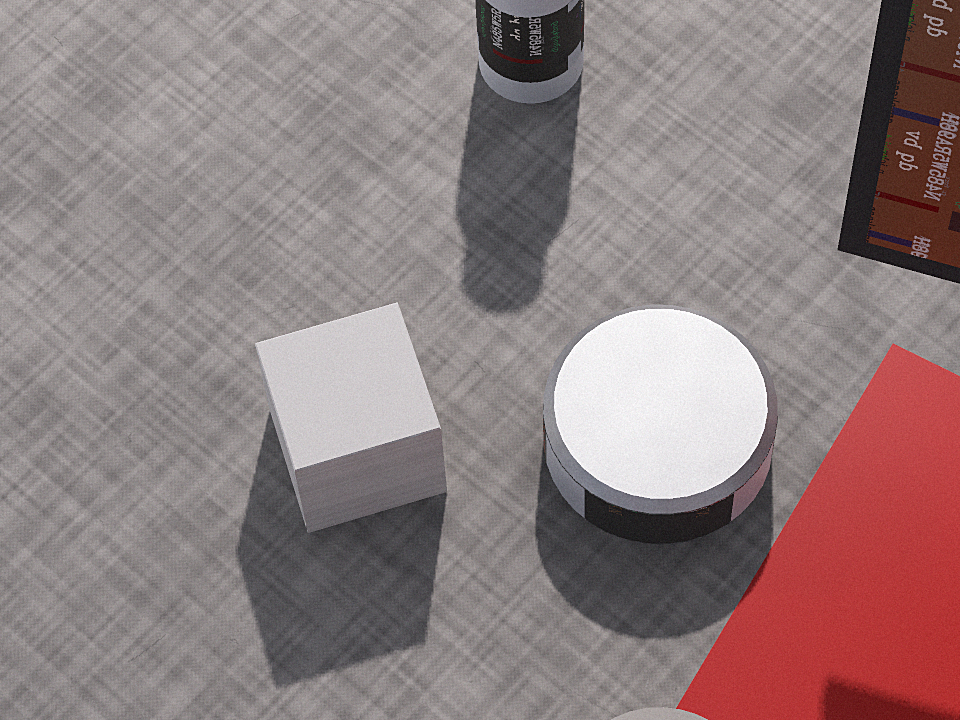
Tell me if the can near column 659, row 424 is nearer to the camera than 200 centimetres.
Yes
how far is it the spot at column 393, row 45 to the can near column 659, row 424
About 21.8 centimetres
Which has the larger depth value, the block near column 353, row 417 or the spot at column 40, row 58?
The spot at column 40, row 58
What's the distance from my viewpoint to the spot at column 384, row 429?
About 93.4 centimetres
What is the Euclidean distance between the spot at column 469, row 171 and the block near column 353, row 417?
About 15.0 centimetres
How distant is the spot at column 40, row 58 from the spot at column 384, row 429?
About 25.1 centimetres
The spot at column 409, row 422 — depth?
About 93.5 centimetres
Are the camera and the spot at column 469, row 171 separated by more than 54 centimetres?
Yes
